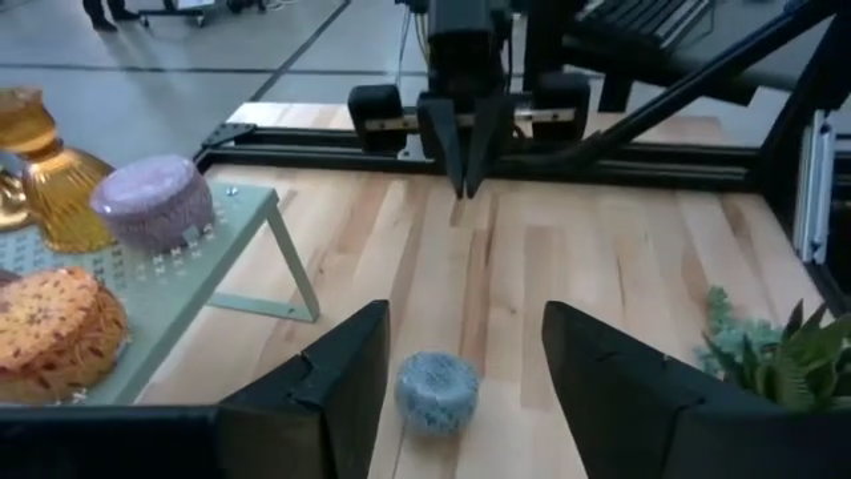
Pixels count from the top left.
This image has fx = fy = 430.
**If a scanner read this picture from top to bottom, which of the purple puck @ (152, 198) or the orange patterned puck @ (63, 317) would get scanned last?**
the orange patterned puck

**Is 'go left' good advice for getting the gripper to the orange patterned puck @ (63, 317), judging by the camera view?**
yes

